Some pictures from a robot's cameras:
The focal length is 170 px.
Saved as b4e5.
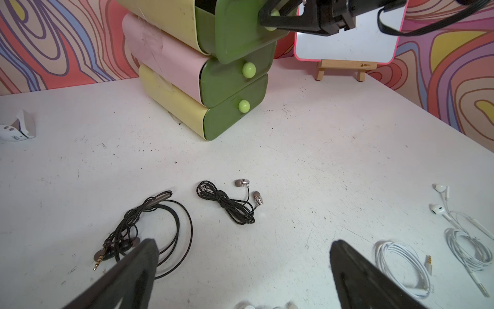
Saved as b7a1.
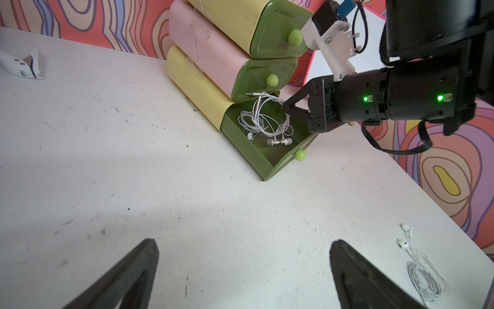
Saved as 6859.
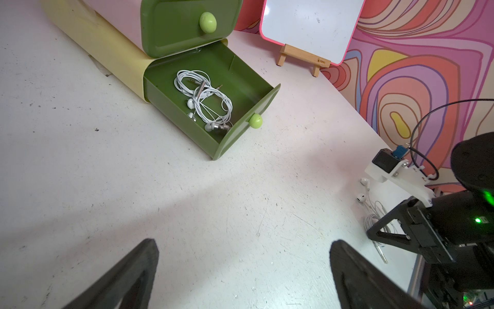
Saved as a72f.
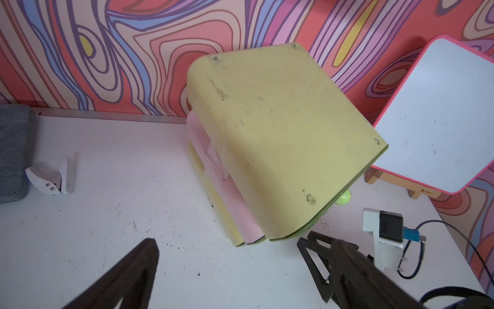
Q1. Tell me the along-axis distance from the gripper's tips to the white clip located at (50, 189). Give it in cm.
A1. 15.3 cm.

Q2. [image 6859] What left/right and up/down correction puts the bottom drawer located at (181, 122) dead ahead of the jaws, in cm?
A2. Left 9.2 cm; up 1.4 cm.

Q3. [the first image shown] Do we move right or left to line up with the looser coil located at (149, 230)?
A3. Left.

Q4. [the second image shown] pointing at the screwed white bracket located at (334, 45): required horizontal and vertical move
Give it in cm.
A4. Right 11.6 cm; up 10.3 cm.

